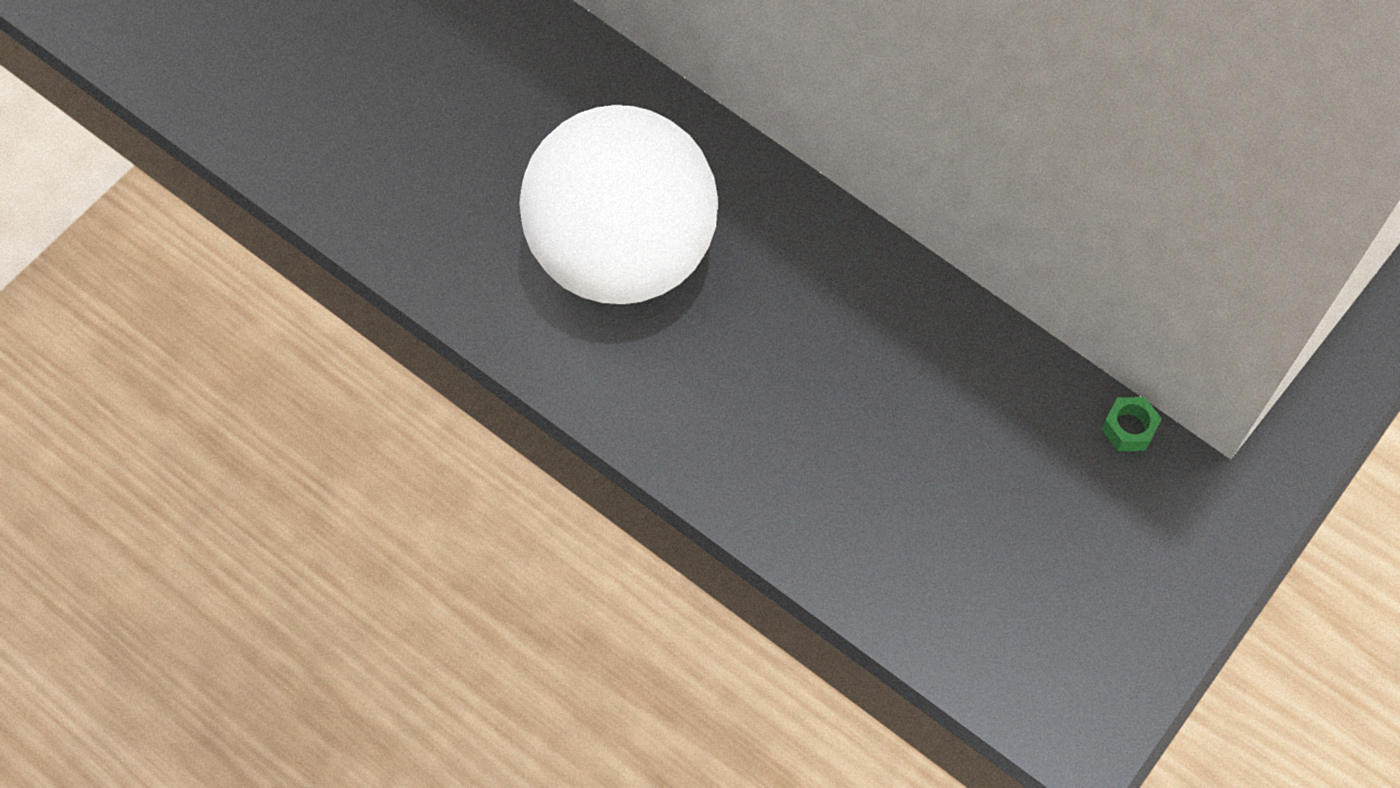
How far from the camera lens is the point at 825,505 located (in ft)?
1.20

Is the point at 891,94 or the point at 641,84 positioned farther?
the point at 641,84

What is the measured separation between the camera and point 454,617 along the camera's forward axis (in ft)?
3.65

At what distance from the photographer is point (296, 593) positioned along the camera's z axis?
1.12 m

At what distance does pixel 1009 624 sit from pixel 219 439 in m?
0.89

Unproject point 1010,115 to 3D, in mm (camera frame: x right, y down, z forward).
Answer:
(56, -50, 330)

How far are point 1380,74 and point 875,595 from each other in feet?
0.47

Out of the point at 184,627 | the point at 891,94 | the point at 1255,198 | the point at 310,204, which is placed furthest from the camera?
the point at 184,627

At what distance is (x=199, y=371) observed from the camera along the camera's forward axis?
1.18 m

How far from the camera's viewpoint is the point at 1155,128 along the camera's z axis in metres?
0.30

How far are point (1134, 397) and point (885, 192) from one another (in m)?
0.07

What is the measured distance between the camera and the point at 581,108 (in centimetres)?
40.4

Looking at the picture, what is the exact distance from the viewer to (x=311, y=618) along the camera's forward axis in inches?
43.78

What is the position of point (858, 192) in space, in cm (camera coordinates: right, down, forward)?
(3.4, -4.3, 39.1)

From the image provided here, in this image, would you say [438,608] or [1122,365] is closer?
[1122,365]

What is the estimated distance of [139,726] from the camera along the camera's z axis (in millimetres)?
1085

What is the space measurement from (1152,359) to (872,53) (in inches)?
3.20
